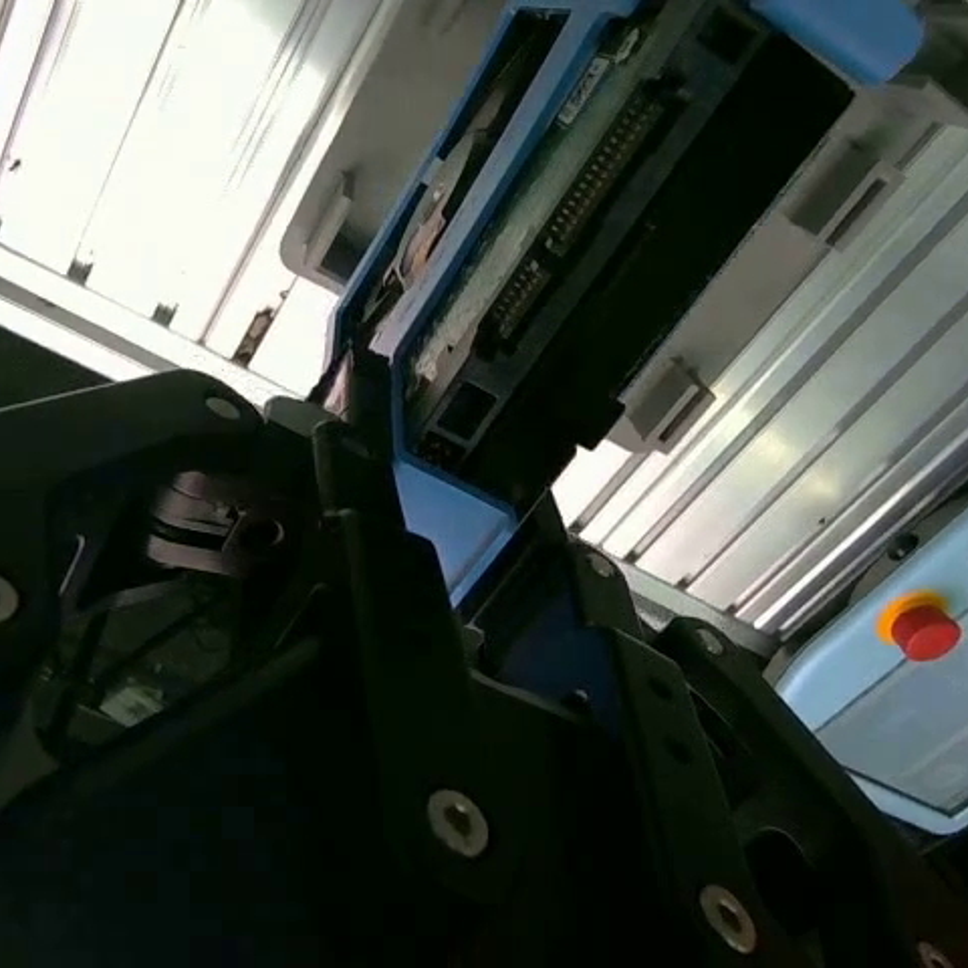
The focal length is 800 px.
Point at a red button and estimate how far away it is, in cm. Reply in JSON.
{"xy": [922, 630], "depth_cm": 40.2}
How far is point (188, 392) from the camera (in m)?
0.110
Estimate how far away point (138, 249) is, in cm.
34.6
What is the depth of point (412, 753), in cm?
7.0
